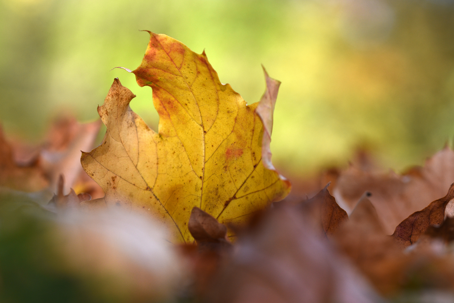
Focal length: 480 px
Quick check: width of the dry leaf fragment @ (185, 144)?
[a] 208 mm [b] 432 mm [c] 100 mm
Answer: [c] 100 mm
